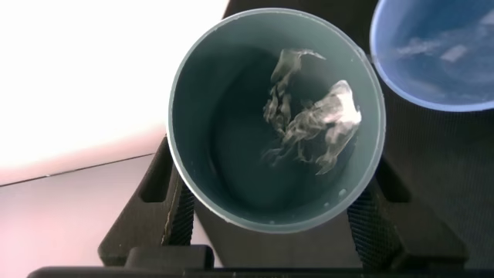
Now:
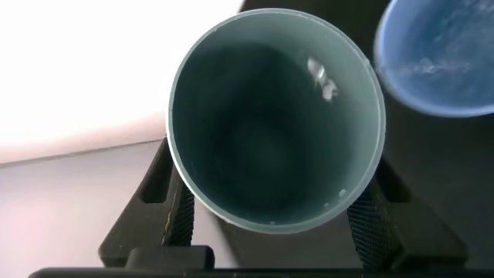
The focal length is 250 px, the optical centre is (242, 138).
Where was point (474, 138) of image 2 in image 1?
[475, 133]
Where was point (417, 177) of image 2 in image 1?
[419, 178]
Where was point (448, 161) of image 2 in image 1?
[449, 158]
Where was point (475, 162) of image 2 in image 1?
[478, 158]
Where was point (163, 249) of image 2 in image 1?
on the gripper
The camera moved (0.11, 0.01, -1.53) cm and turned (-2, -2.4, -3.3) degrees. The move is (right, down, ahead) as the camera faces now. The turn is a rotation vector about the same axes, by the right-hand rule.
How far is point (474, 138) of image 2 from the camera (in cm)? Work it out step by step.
Same point in image 1: (475, 133)
Lens distortion: small
Without the rotation = (475, 133) rotated by (2, 2.4, 3.3) degrees = (496, 138)
Disparity in x = 496 - 474 = 22 px
Pixels from centre = 496 - 242 = 254 px
Depth = (focal length * move right - pixels from centre * move ahead) / disparity = (250 * 0.11 - 254 * (-1.53)) / 22 = (27.5 - (-388.62)) / 22 = 416.12 / 22 = 18.9 cm
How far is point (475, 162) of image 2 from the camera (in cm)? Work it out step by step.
Same point in image 1: (478, 158)
Lens distortion: small
Without the rotation = (478, 158) rotated by (2, 2.4, 3.3) degrees = (496, 164)
Disparity in x = 496 - 475 = 21 px
Pixels from centre = 496 - 242 = 254 px
Depth = (focal length * move right - pixels from centre * move ahead) / disparity = (250 * 0.11 - 254 * (-1.53)) / 21 = (27.5 - (-388.62)) / 21 = 416.12 / 21 = 19.8 cm
